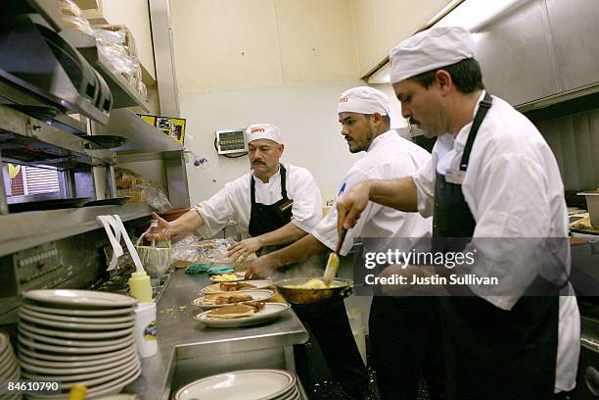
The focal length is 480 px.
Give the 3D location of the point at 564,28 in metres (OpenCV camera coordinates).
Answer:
(1.37, -0.88, 2.46)

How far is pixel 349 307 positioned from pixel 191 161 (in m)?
2.13

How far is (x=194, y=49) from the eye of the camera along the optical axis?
463cm

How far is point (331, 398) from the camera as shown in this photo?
2.97 m

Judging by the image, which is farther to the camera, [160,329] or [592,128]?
[592,128]

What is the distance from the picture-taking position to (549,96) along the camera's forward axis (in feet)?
8.50

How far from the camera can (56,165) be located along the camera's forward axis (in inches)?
95.3

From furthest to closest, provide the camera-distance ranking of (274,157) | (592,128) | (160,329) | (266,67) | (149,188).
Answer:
(266,67) → (149,188) → (274,157) → (592,128) → (160,329)

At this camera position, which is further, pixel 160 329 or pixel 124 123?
pixel 124 123

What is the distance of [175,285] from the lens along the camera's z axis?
2.33 meters

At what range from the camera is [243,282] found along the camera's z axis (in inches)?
85.8

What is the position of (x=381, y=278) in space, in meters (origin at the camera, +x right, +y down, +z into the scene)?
(0.28, 0.27, 1.63)

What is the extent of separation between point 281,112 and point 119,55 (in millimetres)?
2467

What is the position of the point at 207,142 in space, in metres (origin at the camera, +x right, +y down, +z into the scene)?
(-0.89, -0.55, 4.60)

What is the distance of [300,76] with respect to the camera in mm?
4766

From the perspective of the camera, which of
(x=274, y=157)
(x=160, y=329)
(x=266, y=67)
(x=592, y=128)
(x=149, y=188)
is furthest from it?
(x=266, y=67)

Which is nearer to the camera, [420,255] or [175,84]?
[420,255]

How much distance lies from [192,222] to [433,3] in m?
2.13

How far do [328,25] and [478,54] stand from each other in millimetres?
2038

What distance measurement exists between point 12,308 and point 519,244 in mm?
1325

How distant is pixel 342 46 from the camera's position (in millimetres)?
4824

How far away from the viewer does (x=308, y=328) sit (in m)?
3.06

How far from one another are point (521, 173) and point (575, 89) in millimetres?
1621
